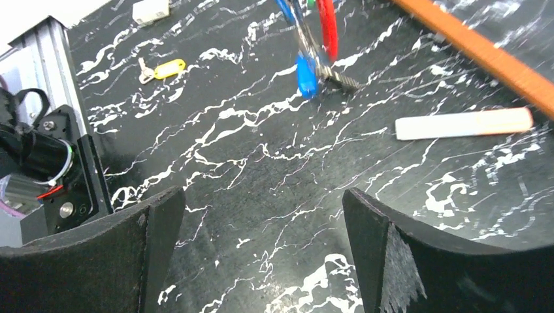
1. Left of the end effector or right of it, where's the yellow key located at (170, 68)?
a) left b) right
a
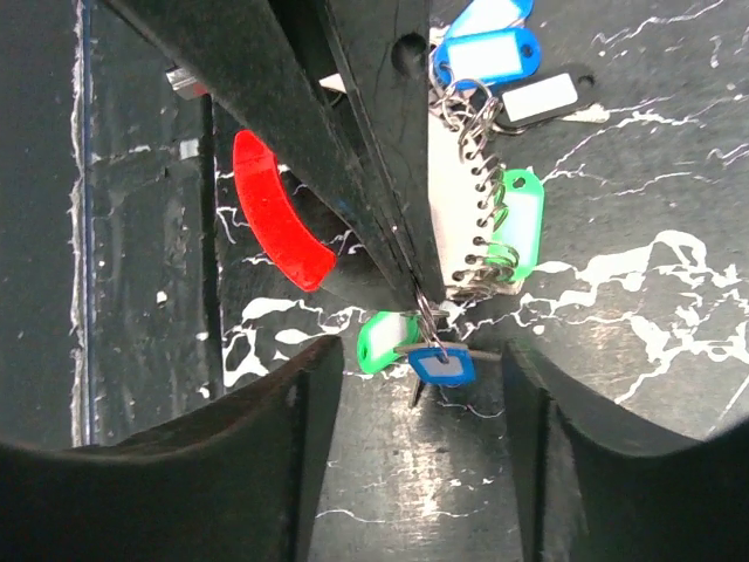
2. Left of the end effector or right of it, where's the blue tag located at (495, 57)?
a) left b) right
b
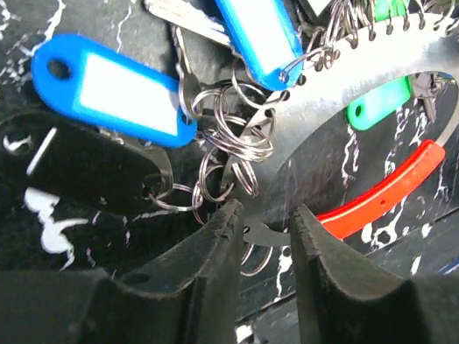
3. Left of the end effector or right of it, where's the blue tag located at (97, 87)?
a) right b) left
b
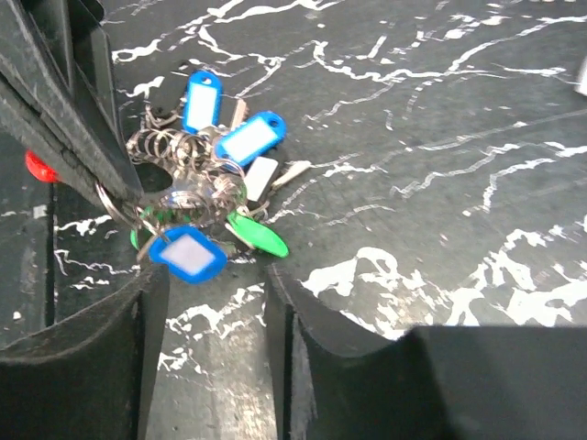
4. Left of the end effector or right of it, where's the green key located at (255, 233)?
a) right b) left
a
